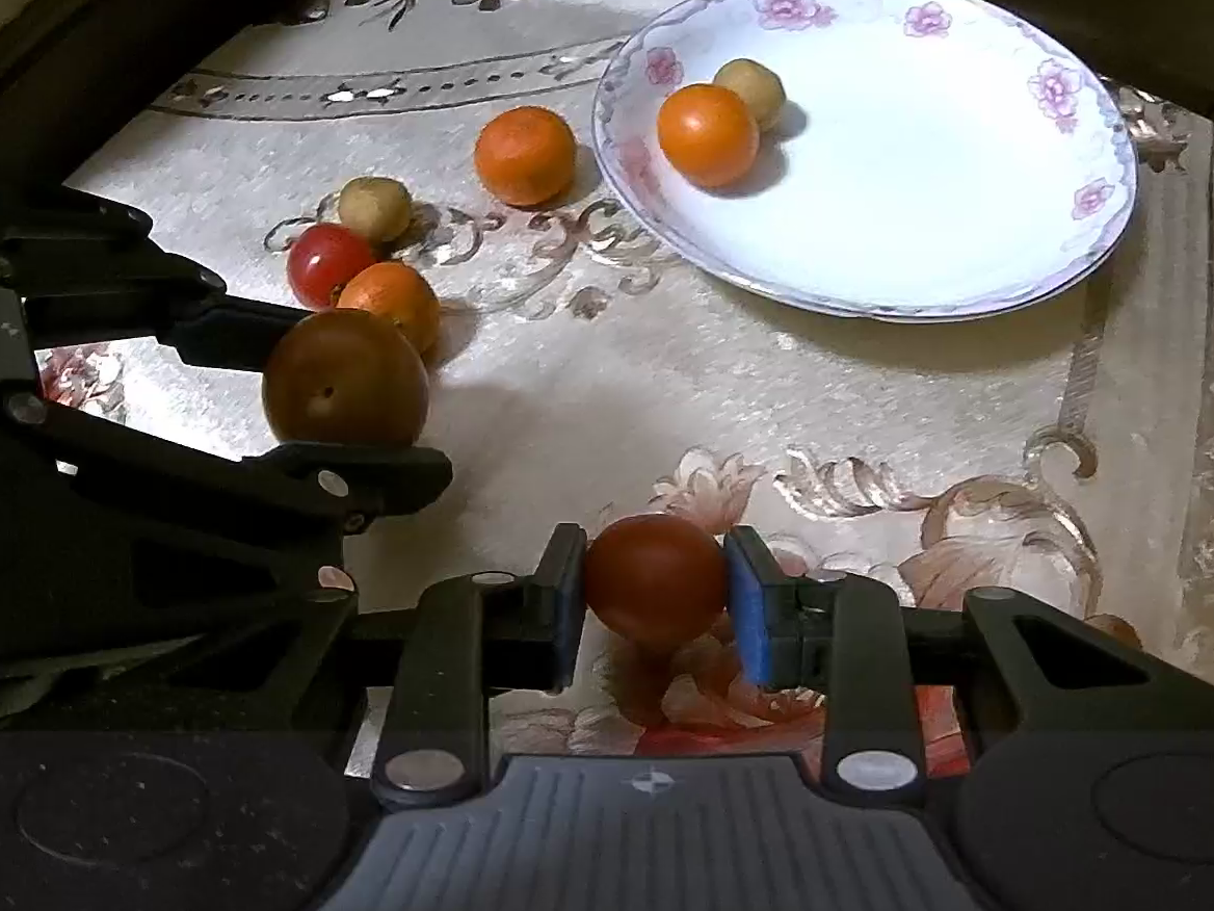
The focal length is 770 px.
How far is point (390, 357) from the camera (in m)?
0.166
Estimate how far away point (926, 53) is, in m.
0.278
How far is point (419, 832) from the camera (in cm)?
4.8
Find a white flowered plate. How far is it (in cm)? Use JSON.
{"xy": [949, 166], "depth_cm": 24.9}
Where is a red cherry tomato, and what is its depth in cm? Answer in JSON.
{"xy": [325, 256], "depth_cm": 22.4}
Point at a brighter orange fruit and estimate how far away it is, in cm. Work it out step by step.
Pixel: (527, 148)
Endpoints: (474, 156), (574, 156)
Size in the image = 574 − 474 = 100 px
Physical size ≈ 3.4 cm
Depth = focal length × physical size / size in the image = 770 × 3.4 / 100 = 26.2 cm
